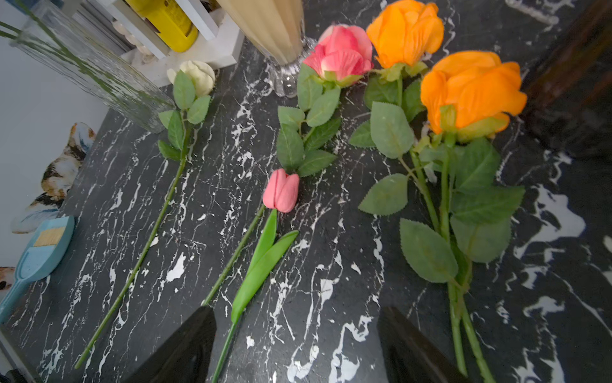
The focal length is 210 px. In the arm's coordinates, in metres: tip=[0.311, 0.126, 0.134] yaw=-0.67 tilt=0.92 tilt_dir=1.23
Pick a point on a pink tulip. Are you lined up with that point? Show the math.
Pink tulip: pixel (281, 191)
Going straight down, the gripper lands at: (355, 303)
Offset right in the image ≈ -0.063 m
Offset up in the image ≈ 0.102 m
Image right, in the arm's axes = (cos(yaw), sin(yaw)) = (cos(-0.67), sin(-0.67)) = (0.784, -0.621)
Image up, in the arm's axes = (-sin(yaw), cos(yaw)) = (0.621, 0.784)
Move = offset right × image right + offset up × image up = -0.063 × (0.784, -0.621) + 0.102 × (0.621, 0.784) = (0.014, 0.119) m
New position = tip + move = (0.311, 0.126) + (0.014, 0.119) = (0.325, 0.245) m
Length of the move = √(0.014² + 0.119²) = 0.120 m
Lined up (within 0.02 m)? 0.120 ≥ 0.02, so no
